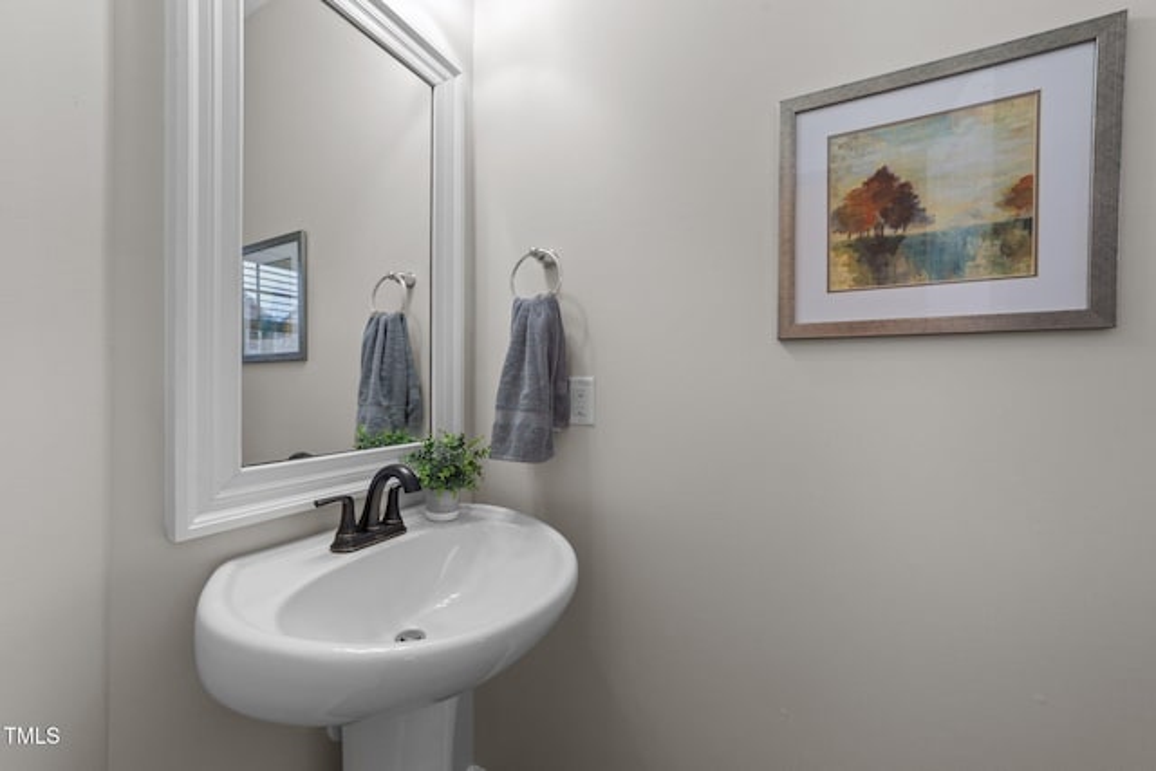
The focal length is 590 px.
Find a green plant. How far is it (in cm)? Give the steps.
Pixel: (448, 461)
Edges: (405, 461), (488, 455)
Span in pixels = √((488 − 405)² + (461 − 455)²) = 83 px
Physical span ≈ 14.9 cm
Depth = focal length × physical span / span in pixels = 590 × 14.9 / 83 = 105.9 cm
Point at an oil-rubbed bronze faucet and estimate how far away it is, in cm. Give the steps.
Pixel: (372, 510)
Edges: (329, 549), (412, 470)
Span in pixels = √((412 − 329)² + (549 − 470)²) = 115 px
Physical span ≈ 18.4 cm
Depth = focal length × physical span / span in pixels = 590 × 18.4 / 115 = 94.4 cm
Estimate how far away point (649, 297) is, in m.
1.044
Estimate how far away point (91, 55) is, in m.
0.704
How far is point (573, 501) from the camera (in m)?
1.127
